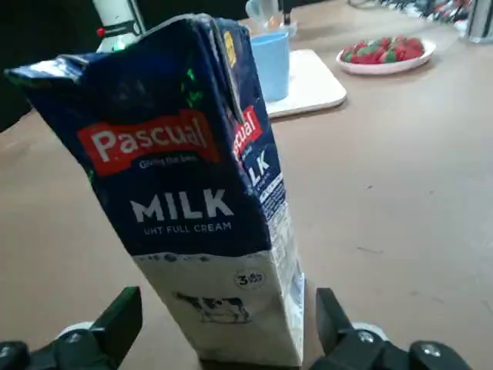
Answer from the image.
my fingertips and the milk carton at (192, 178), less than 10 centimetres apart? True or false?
true
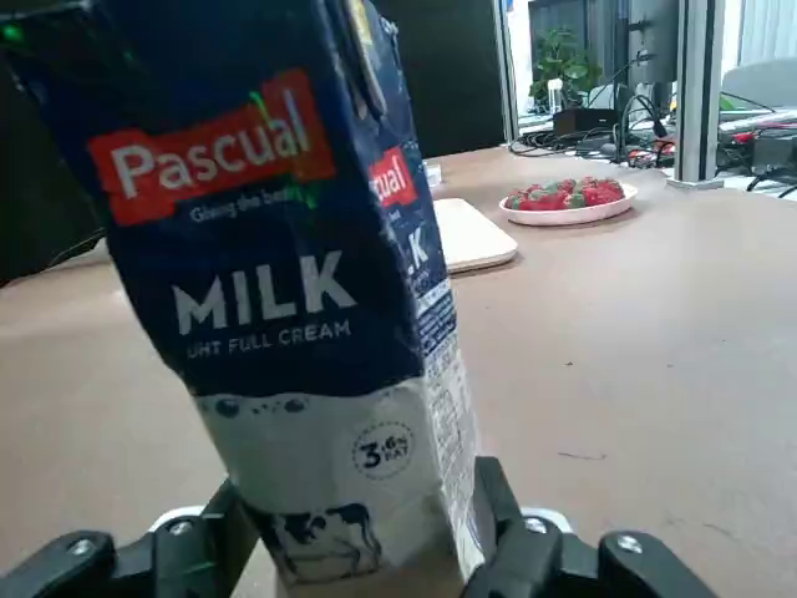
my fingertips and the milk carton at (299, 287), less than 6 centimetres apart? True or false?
false
